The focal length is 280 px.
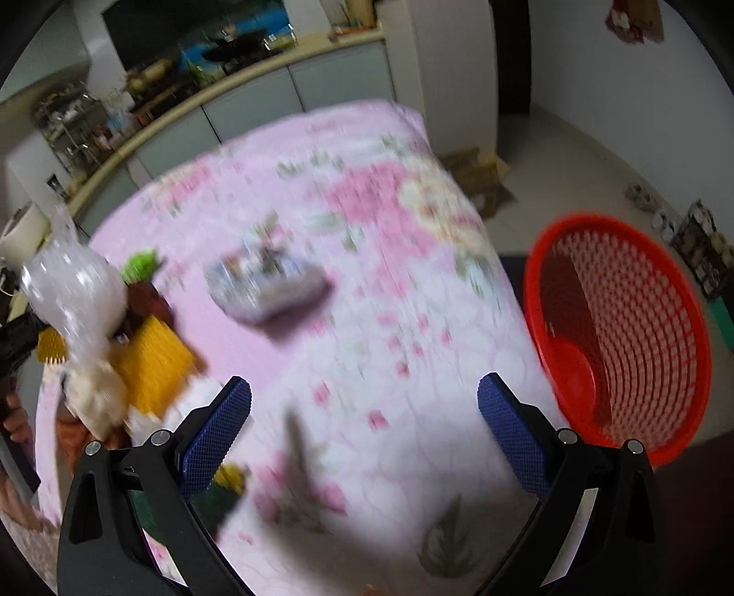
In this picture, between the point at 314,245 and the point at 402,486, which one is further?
the point at 314,245

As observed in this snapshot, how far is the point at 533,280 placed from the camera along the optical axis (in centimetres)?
15.3

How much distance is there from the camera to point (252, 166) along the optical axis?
0.998ft

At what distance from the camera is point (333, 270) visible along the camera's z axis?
0.180 metres

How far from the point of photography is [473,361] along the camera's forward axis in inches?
5.00

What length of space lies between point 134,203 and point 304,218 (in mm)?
422

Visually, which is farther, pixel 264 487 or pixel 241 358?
pixel 241 358

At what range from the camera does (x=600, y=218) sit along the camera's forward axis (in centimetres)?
17.5

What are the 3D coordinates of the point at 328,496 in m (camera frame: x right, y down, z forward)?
(-0.017, 0.091, 0.107)

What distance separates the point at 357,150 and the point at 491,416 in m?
0.266

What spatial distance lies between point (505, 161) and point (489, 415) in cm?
162.3

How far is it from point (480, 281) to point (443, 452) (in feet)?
0.301

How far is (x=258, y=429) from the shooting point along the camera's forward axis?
132mm

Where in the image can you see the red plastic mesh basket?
(642, 330)

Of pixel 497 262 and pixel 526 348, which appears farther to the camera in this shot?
pixel 497 262

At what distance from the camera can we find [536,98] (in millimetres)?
1503

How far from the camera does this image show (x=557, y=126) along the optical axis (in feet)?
4.825

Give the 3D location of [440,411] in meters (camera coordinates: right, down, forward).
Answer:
(0.034, 0.051, 0.119)
